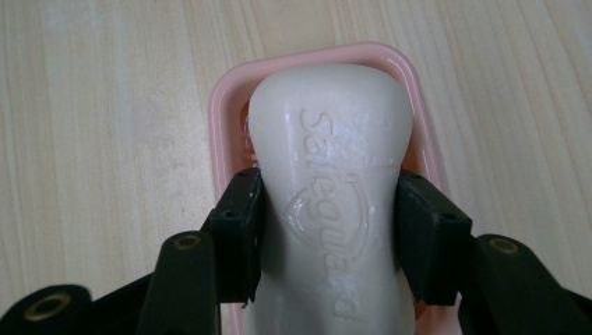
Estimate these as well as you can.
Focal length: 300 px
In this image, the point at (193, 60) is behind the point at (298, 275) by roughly 3 inches.
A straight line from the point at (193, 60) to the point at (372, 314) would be 6 inches long.
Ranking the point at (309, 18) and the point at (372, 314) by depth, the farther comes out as the point at (309, 18).
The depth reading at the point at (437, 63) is 6 inches.
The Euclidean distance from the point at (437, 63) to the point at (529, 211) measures 3 inches.
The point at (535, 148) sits 5 inches from the camera.
